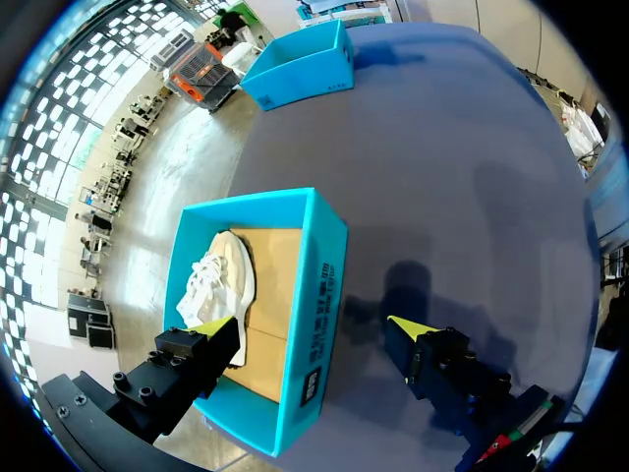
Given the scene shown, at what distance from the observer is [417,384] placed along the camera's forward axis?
0.228 ft

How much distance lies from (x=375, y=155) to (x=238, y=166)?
1.252 feet

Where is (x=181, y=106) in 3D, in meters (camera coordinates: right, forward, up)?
(-3.600, 3.942, 3.670)

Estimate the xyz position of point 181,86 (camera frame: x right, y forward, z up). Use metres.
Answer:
(-1.849, 1.854, 2.175)

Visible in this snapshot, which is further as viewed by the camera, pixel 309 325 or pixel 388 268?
pixel 388 268

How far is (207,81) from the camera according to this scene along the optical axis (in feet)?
6.725

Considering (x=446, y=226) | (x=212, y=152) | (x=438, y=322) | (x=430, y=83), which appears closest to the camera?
(x=438, y=322)

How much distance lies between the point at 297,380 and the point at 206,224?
35.1 centimetres

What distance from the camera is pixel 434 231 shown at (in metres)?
0.296

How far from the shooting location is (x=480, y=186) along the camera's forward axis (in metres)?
0.273

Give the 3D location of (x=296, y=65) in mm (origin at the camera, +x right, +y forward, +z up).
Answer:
(-43, 391, 450)

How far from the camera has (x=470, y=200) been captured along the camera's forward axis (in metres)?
0.279

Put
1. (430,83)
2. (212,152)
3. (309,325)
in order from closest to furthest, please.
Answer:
(309,325) < (430,83) < (212,152)

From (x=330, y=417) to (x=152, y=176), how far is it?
4615mm

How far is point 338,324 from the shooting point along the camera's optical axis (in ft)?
1.059

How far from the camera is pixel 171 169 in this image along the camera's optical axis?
8.784 ft

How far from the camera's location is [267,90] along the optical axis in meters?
0.485

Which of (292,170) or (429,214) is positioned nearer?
(429,214)

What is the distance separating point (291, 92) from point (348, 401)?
29.54 inches

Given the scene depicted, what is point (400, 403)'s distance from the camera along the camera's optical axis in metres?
0.239

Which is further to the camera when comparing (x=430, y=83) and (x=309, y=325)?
(x=430, y=83)

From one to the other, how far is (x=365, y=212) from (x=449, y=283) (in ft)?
0.617

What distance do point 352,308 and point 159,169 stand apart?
168.74 inches
